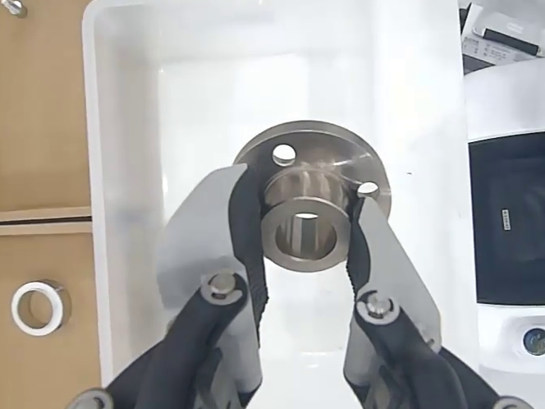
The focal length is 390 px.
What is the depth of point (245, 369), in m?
0.10
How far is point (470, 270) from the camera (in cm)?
34.5
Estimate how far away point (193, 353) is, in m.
0.08
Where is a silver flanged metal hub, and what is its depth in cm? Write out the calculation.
Location: (310, 168)
Endpoints: (295, 122), (340, 261)
Span in pixels = sqrt((340 - 295)^2 + (261 - 122)^2) = 146 px
Actual span ≈ 4.7 cm
Distance from the camera = focal length * actual span / span in pixels = 390 * 4.7 / 146 = 12.6 cm
